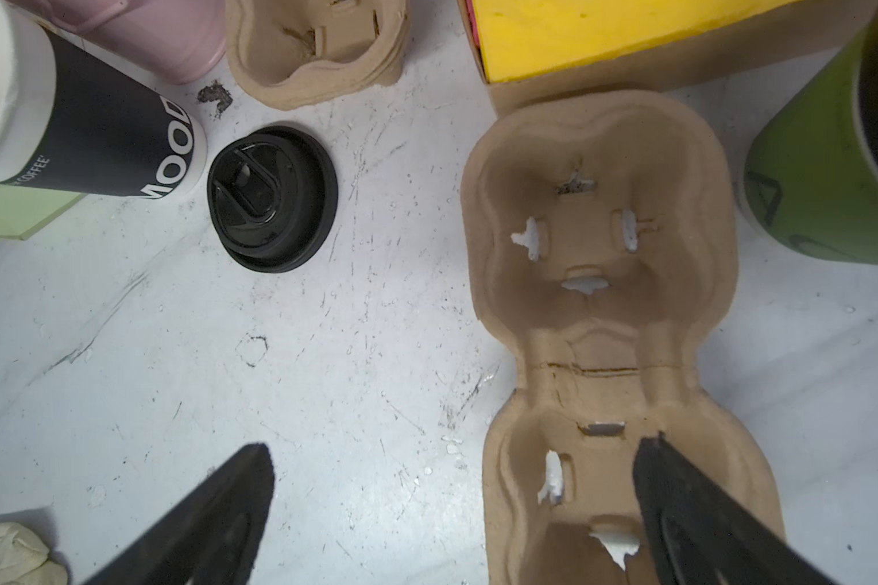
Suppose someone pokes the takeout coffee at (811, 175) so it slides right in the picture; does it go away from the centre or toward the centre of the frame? Away from the centre
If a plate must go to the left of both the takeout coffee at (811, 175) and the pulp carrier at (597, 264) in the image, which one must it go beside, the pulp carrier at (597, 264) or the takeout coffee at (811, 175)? The pulp carrier
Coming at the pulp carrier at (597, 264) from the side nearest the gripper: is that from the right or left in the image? Left
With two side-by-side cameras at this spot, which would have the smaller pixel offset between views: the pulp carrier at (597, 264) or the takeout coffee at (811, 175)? The pulp carrier
